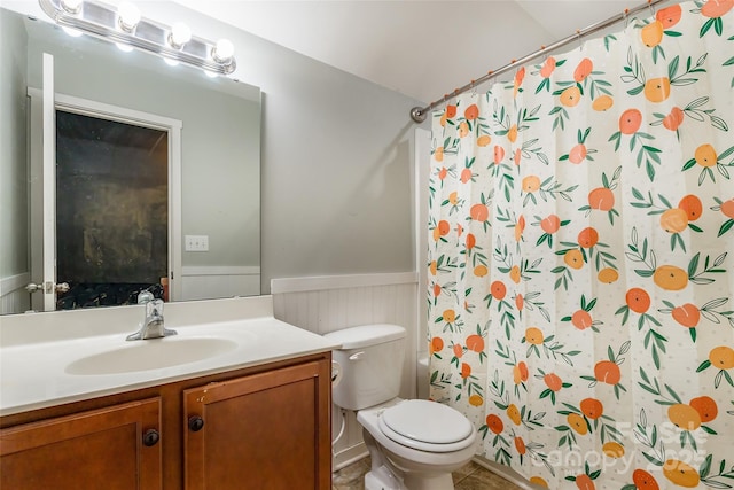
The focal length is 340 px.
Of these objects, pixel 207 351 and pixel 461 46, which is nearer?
pixel 207 351

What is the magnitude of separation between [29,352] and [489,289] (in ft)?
5.52

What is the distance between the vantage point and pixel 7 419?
2.15 feet

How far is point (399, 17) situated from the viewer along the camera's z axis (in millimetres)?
1664

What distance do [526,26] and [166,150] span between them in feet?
6.82

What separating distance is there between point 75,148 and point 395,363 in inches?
59.2

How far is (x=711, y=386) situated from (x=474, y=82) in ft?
4.94

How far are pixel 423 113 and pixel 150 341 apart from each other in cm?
180

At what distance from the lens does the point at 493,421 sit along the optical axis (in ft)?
5.30

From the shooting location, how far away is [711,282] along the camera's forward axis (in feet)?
3.43

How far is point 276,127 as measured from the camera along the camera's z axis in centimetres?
156

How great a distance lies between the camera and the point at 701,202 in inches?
41.7

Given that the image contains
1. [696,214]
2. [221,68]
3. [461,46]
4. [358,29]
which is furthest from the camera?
[461,46]

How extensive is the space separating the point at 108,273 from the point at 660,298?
186 cm

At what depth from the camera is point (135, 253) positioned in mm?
1230

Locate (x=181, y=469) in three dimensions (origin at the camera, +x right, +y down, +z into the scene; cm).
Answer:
(-45, 55, 83)

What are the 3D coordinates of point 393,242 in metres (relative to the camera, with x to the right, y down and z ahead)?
(0.16, -0.01, 2.00)

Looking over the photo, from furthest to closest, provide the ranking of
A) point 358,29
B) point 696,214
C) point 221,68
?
1. point 358,29
2. point 221,68
3. point 696,214

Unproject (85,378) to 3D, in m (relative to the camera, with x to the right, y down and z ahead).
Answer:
(-0.65, 0.31, 0.78)

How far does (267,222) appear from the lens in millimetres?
1526

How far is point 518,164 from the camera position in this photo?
149cm

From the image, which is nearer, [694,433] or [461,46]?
[694,433]

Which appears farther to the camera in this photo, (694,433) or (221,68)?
(221,68)
